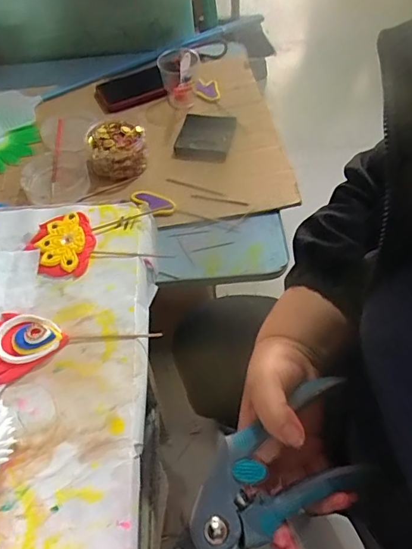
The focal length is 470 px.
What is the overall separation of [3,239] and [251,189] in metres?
0.40

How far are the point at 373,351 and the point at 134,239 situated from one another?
11.56 inches

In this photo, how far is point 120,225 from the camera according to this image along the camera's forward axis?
520mm

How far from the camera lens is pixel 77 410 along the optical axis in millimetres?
404

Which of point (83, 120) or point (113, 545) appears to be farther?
point (83, 120)

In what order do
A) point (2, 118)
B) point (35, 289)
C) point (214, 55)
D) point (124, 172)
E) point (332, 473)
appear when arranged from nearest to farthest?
point (332, 473)
point (35, 289)
point (124, 172)
point (2, 118)
point (214, 55)

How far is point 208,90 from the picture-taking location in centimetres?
91.1

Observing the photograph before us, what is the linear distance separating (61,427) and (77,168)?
0.51 m

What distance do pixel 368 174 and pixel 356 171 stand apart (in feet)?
0.05

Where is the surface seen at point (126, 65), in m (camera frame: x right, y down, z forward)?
(-0.171, -0.448, 1.007)

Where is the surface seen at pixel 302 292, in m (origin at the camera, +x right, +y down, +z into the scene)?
(0.082, 0.016, 0.404)

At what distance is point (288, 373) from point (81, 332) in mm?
203

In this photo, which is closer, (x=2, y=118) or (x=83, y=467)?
(x=83, y=467)

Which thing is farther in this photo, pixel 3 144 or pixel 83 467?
pixel 3 144

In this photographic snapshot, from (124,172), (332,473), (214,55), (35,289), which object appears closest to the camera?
(332,473)

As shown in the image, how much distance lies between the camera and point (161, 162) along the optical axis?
81.4cm

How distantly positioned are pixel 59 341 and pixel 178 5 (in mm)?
848

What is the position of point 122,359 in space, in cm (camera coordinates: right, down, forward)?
(-7.6, 7.7, 42.6)

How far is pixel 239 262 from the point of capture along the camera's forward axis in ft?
2.25

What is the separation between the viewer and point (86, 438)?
0.39 metres

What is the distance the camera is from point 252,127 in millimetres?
855

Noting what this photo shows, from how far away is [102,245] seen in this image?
1.680 feet

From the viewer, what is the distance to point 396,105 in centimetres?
26.4
